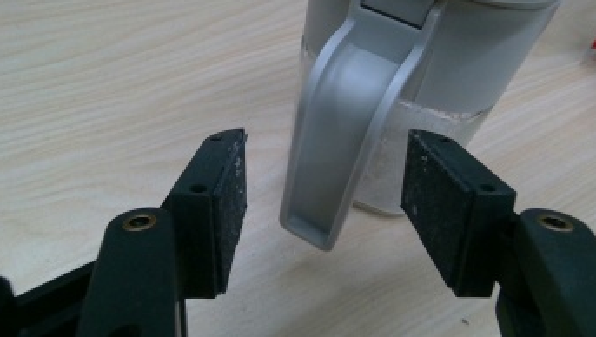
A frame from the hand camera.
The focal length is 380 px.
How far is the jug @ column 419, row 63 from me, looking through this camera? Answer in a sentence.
In camera coordinates, the jug @ column 419, row 63 has a depth of 10.2 centimeters.
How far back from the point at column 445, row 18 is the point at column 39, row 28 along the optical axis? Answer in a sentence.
The depth gap between the point at column 445, row 18 and the farther point at column 39, row 28 is 13.8 centimeters.
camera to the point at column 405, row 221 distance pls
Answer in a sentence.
The camera's distance to the point at column 405, row 221 comes out to 17.2 centimeters.
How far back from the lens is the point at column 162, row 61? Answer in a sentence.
Measured from the camera, the point at column 162, row 61 is 22.4 centimeters away.
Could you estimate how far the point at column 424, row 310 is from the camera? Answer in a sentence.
The point at column 424, row 310 is at a depth of 14.9 centimeters.
